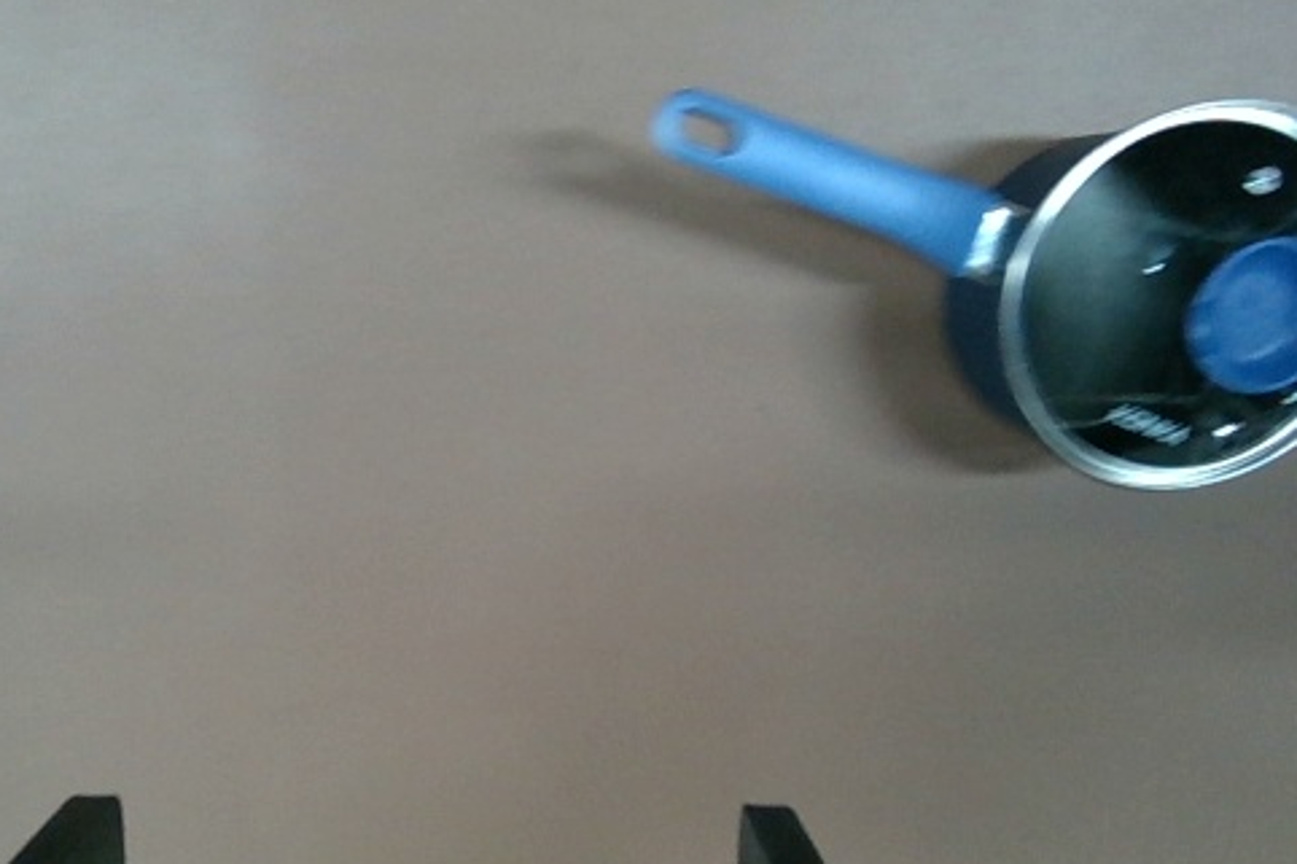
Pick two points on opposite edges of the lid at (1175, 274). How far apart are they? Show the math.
Real span ≈ 16.6 cm
Endpoints: (1175, 114), (1175, 485)
Apparent span = 485 − 114 = 371 px
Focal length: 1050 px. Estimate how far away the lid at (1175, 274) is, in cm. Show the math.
Depth = focal length × real span ÷ apparent span = 1050 × 16.6 ÷ 371 = 47.0 cm
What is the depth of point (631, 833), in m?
0.627
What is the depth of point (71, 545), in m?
0.584
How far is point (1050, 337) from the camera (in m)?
0.471
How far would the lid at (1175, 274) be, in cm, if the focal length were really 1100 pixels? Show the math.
Depth = focal length × real span ÷ apparent span = 1100 × 16.6 ÷ 371 = 49.2 cm
